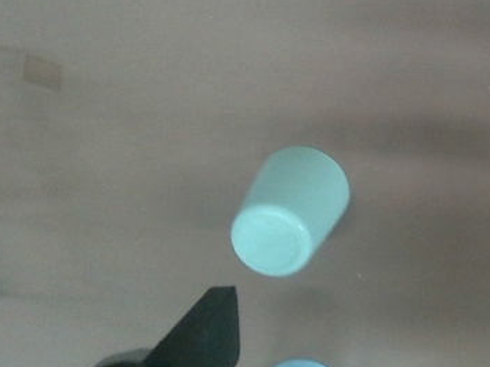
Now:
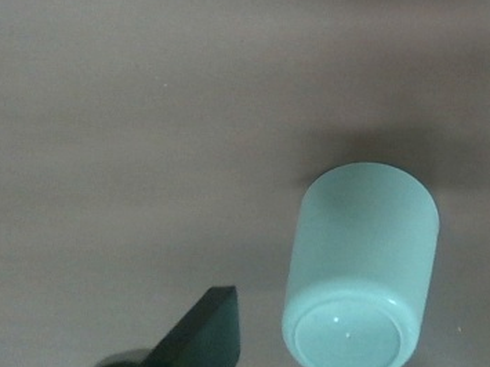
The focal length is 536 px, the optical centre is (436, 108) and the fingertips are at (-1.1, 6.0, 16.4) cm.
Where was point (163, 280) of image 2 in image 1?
[155, 211]
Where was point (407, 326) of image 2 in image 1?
[305, 242]
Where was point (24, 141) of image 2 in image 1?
[82, 108]
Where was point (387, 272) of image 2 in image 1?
[303, 212]
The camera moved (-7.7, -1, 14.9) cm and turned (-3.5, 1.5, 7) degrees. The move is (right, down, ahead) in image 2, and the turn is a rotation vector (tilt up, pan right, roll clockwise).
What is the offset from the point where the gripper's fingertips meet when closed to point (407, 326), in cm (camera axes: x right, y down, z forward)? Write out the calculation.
Match in image 1: (305, 242)
Lens distortion: small
With the camera's turn undone = (305, 242) rotated by (3.5, -1.5, -7) degrees = (307, 224)
Disparity in y = 224 - 326 = -102 px
Pixels from centre = 224 - 108 = 116 px
Depth = (focal length * move down - pixels from centre * move ahead) / disparity = (536 * (-1) - 116 * 14.9) / (-102) = (-536 - 1728.4) / (-102) = -2264.4 / (-102) = 22.2 cm
Right of the camera = (x - centre x) * depth / focal length = (407 - 436) * 22.2 / 536 = -1.2 cm
Down from the camera = (y - centre y) * depth / focal length = (326 - 108) * 22.2 / 536 = 9.0 cm
Offset = (right, down, depth) - fingertips = (-1.2, 9.0, 22.2) - (-1.1, 6.0, 16.4) = (-0.1, 3.0, 5.8) cm
If I closed now, would that point be between the fingertips? no
